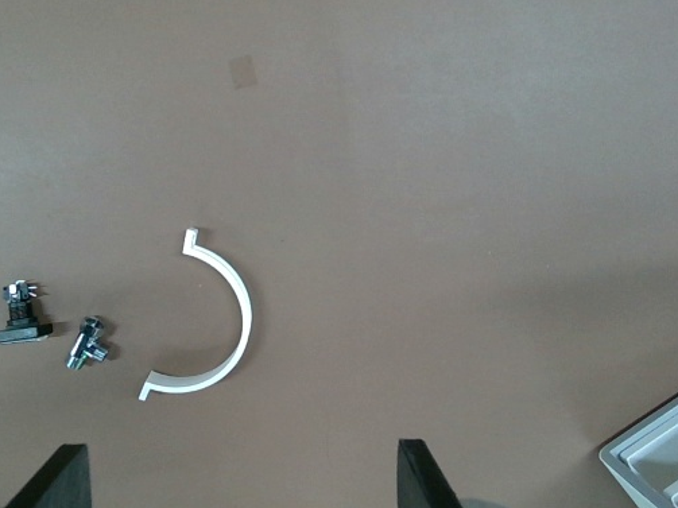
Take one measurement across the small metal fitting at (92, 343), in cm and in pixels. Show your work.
Actual size: about 5.3 cm
Edge pixels: (84, 364), (102, 320)
Size in the image = sqrt((102 - 84)^2 + (364 - 320)^2) = 48 px
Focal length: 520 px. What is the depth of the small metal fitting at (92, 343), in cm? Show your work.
Distance from the camera = focal length * actual size / size in the image = 520 * 5.3 / 48 = 57.4 cm
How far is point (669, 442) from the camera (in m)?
0.541
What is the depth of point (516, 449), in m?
0.580
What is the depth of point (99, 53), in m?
0.526
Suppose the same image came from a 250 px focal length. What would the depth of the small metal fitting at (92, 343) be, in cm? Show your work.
Distance from the camera = focal length * actual size / size in the image = 250 * 5.3 / 48 = 27.6 cm
